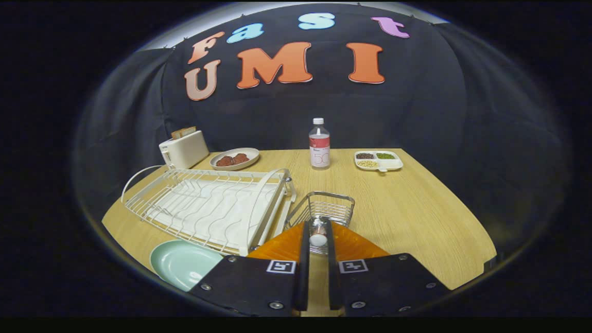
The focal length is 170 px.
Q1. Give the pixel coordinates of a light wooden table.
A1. (401,206)

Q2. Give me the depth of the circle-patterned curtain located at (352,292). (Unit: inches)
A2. no circle-patterned curtain in view

